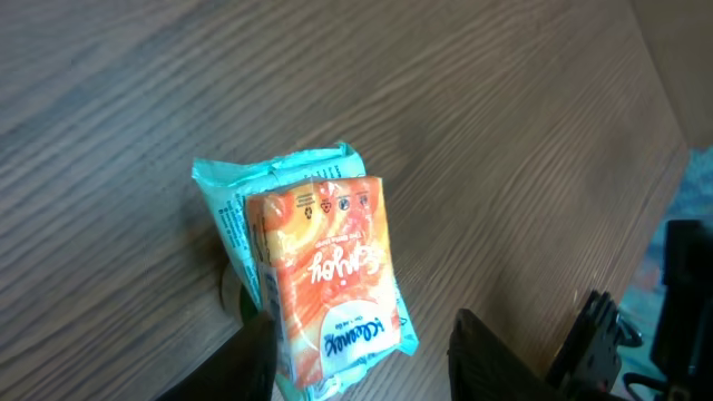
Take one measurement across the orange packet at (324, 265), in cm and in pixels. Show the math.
Real size ≈ 7.4 cm
Edges: (311, 182), (341, 370)
Size in the image = sqrt((341 - 311)^2 + (370 - 182)^2) = 190 px
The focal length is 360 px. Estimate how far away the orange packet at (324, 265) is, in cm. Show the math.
Distance = focal length * real size / size in the image = 360 * 7.4 / 190 = 14.0 cm
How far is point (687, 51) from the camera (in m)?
0.60
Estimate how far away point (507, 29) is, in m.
0.42
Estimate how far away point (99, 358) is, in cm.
20.8
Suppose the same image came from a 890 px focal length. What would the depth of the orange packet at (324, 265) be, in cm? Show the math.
Distance = focal length * real size / size in the image = 890 * 7.4 / 190 = 34.7 cm
